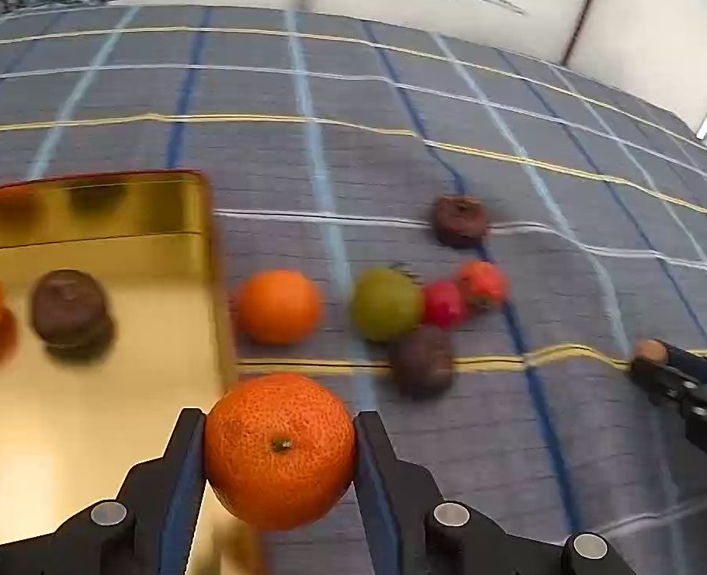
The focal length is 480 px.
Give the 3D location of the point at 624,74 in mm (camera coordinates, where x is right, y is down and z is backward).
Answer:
(574, -430, -799)

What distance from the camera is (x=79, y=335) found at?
0.20m

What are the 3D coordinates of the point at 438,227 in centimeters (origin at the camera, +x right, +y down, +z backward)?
(5.7, -3.9, -31.3)

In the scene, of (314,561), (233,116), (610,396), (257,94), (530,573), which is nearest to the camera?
(530,573)

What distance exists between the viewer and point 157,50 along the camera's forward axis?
43.2 centimetres

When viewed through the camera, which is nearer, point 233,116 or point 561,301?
point 561,301

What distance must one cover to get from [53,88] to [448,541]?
1.548 feet

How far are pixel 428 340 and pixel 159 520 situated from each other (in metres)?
0.17

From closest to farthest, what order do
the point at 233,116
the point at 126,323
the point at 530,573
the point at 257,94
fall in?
the point at 530,573 → the point at 126,323 → the point at 233,116 → the point at 257,94

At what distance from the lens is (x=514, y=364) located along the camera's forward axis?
0.27m

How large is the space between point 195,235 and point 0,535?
19.5cm

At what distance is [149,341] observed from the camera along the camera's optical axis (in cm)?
22.3

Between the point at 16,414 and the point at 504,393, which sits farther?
the point at 504,393

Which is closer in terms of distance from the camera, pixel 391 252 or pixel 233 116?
pixel 391 252

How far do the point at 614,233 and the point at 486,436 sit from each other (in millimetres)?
262

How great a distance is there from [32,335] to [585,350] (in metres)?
0.32

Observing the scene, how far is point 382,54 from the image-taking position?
0.52m

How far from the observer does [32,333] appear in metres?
0.21

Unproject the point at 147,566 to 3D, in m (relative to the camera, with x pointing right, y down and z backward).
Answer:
(-0.032, 0.046, -0.063)

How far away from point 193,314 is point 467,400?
0.501 ft

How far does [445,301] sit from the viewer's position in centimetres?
25.4

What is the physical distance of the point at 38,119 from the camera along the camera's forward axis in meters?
0.32

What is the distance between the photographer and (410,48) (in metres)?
0.56
